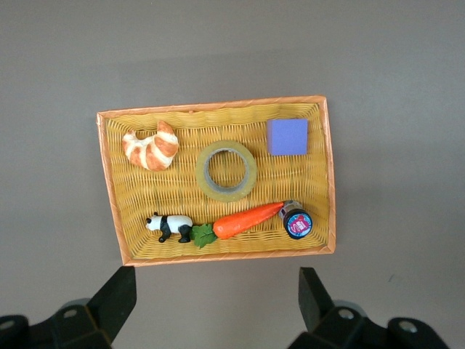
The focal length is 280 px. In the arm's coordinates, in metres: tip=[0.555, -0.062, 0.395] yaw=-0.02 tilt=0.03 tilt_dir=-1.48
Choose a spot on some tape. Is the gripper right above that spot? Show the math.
Tape: at (223, 194)
Where the gripper would land: (229, 185)
Gap right in the picture ≈ -0.010 m
Gap up in the picture ≈ -0.010 m
Picture right, in the arm's axes = (cos(yaw), sin(yaw)) = (cos(-0.02), sin(-0.02)) = (1.000, -0.020)
Picture up, in the arm's axes = (-sin(yaw), cos(yaw)) = (0.020, 1.000)
Move = gap right × picture right + gap up × picture up = -0.010 × (1.000, -0.020) + (-0.010) × (0.020, 1.000) = (-0.010, -0.010) m
Target = tip + move = (0.555, -0.062) + (-0.010, -0.010) = (0.545, -0.072) m
Length of the move = √((-0.010)² + (-0.010)²) = 0.014 m
Lined up (within 0.02 m)? 0.014 < 0.02, so yes
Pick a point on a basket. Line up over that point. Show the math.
Basket: at (139, 192)
Where the gripper would land: (229, 185)
Gap right in the picture ≈ -0.177 m
Gap up in the picture ≈ -0.010 m
Picture right, in the arm's axes = (cos(yaw), sin(yaw)) = (cos(-0.02), sin(-0.02)) = (1.000, -0.020)
Picture up, in the arm's axes = (-sin(yaw), cos(yaw)) = (0.020, 1.000)
Move = gap right × picture right + gap up × picture up = -0.177 × (1.000, -0.020) + (-0.010) × (0.020, 1.000) = (-0.177, -0.006) m
Target = tip + move = (0.555, -0.062) + (-0.177, -0.006) = (0.378, -0.068) m
Length of the move = √((-0.177)² + (-0.006)²) = 0.177 m
Lined up to begin with (within 0.02 m)? 0.177 ≥ 0.02, so no
